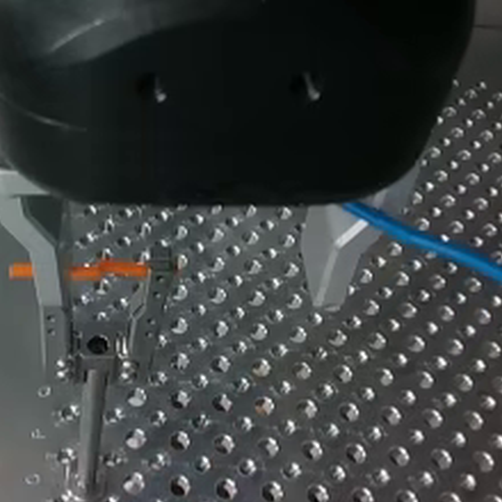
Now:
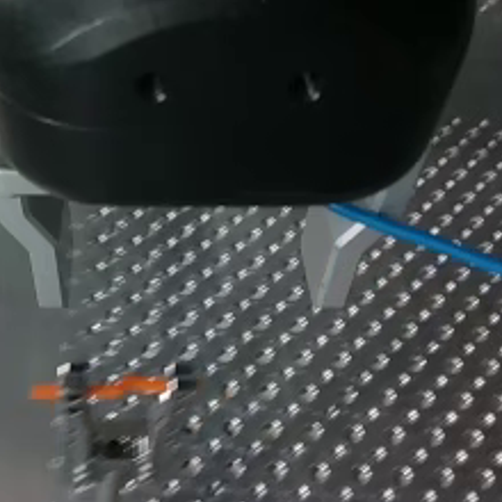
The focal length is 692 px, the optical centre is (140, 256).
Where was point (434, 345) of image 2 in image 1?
[434, 326]
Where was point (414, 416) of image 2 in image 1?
[411, 394]
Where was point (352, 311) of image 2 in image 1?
[351, 290]
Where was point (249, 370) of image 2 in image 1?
[241, 349]
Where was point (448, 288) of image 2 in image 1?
[449, 269]
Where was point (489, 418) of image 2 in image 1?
[490, 401]
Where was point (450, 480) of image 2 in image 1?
[449, 464]
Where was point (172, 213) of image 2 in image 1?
hidden
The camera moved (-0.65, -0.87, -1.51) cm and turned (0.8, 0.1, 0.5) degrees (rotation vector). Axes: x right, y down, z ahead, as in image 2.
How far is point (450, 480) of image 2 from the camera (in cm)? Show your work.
Match in image 1: (449, 464)
Lens distortion: small
Without the rotation = (449, 464) rotated by (-0.8, -0.1, -0.5) degrees = (451, 472)
Disparity in y = 472 − 480 = -8 px, too small to triangulate
Depth ≈ 33.0 cm
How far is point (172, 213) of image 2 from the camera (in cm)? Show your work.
Match in image 1: hidden, so can't triangulate
Depth ≈ 41.4 cm
